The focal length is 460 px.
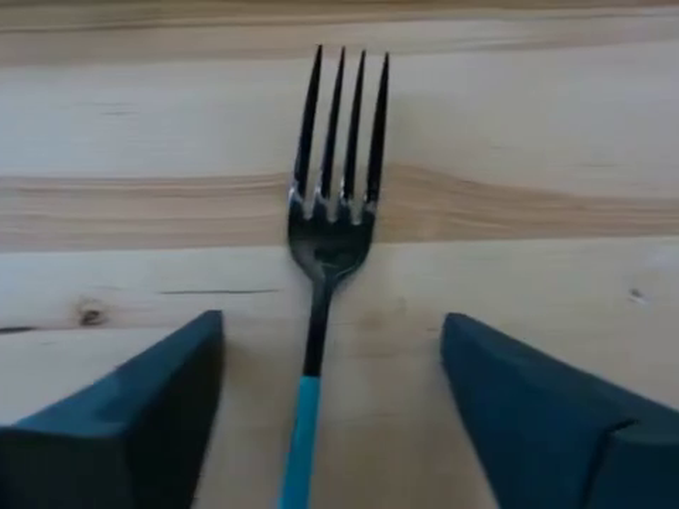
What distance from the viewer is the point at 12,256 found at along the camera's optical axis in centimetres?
10.8

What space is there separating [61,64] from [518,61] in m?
0.129

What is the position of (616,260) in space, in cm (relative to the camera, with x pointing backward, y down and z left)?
(-12.0, 0.2, -6.9)

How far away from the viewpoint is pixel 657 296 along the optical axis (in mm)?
119

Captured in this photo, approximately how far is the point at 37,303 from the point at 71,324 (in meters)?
0.010

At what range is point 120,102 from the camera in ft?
0.396

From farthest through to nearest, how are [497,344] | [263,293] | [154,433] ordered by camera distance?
[263,293] → [497,344] → [154,433]

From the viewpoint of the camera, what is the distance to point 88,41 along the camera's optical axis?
0.125m

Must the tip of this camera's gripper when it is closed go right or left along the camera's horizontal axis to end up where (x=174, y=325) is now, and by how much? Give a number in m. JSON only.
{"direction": "left", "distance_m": 0.040}

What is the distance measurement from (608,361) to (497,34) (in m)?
0.093

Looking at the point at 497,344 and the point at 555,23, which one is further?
the point at 555,23

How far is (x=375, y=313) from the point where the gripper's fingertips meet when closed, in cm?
1.0

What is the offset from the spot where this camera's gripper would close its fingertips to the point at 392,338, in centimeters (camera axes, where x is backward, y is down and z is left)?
(-0.1, 0.0, -1.2)

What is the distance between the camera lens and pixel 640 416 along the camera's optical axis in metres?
0.064

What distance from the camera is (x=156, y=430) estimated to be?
65 millimetres

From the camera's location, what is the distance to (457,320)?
0.343 feet

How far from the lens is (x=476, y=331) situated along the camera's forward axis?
9.7 cm

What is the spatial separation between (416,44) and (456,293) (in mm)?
72

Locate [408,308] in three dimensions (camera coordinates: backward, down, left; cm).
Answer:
(-11.3, 1.3, -1.6)

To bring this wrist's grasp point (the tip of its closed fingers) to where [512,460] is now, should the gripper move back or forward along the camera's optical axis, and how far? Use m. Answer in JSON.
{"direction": "back", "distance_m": 0.029}

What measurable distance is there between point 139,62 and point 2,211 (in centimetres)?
5.4

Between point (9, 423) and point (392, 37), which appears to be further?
point (392, 37)

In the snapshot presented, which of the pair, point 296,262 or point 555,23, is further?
point 555,23

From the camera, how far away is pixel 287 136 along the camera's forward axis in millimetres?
122

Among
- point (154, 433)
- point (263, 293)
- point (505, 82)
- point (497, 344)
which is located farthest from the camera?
point (505, 82)

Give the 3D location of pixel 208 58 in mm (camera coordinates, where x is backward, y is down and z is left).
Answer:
(-126, -55, 37)

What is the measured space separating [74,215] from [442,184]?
9.5cm
